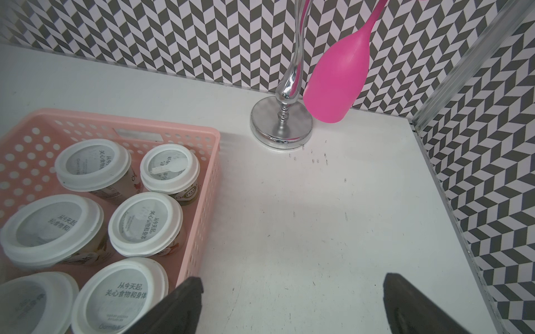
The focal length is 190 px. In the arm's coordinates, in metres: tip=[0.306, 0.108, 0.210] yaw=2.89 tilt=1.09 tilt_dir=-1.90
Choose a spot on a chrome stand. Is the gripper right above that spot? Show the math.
Chrome stand: at (281, 118)
Where the gripper would land: (263, 304)
Offset right in the picture ≈ 0.020 m
Offset up in the picture ≈ 0.328 m
Picture right, in the arm's axes = (cos(yaw), sin(yaw)) = (cos(2.89), sin(2.89)) = (-0.969, 0.249)
Picture up, in the arm's axes = (-sin(yaw), cos(yaw)) = (-0.249, -0.969)
Move = offset right × picture right + offset up × picture up = 0.020 × (-0.969, 0.249) + 0.328 × (-0.249, -0.969) = (-0.101, -0.313) m
Target = tip + move = (0.306, 0.108) + (-0.101, -0.313) = (0.205, -0.205) m
Length of the move = √((-0.101)² + (-0.313)²) = 0.329 m
Lined up (within 0.02 m)? 0.329 ≥ 0.02, so no
